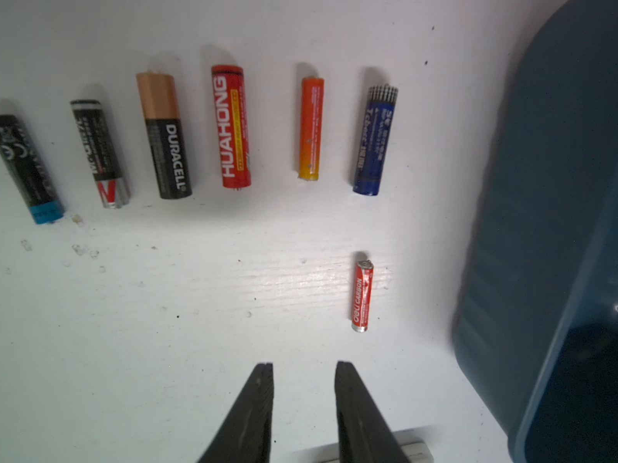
(1) Lateral offset direction of the copper-top battery at [157, 90] relative to the TCP: left or right? Answer in a sentence.
Solution: Horizontally, the copper-top battery at [157, 90] is offset from the gripper to the left.
(2) In a straight line, how far is the blue battery at [384, 93] from the fingertips? Answer in a sentence.
Solution: The blue battery at [384, 93] sits 114mm from the gripper's fingertips.
(3) fingertips to the small red battery at [229, 93], full move in tool frame pls
Answer in a sentence.
Solution: The displacement from the fingertips to the small red battery at [229, 93] in the end-effector frame is 32mm left, 86mm up and 56mm forward.
(4) If the end effector should aim straight at the orange battery at [311, 103], what in-plane move is needed? Answer in a sentence.
Solution: The gripper is lined up with the orange battery at [311, 103] once it moves 2mm right and 82mm up.
